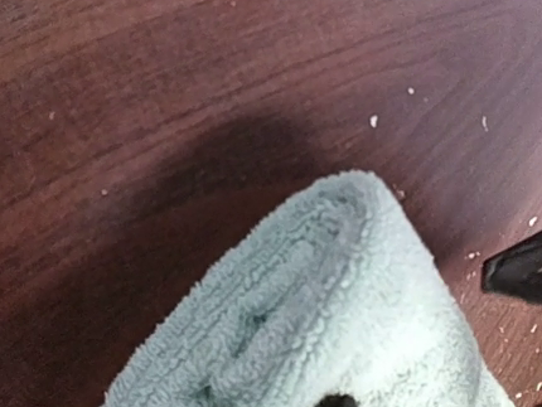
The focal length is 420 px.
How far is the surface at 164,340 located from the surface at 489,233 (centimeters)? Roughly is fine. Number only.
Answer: 14
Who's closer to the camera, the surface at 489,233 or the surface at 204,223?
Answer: surface at 204,223
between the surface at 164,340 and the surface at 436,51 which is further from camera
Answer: surface at 436,51
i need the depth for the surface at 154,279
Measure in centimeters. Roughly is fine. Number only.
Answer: 9
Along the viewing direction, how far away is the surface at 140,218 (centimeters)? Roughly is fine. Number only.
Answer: 9
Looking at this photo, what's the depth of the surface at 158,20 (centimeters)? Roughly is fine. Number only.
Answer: 9
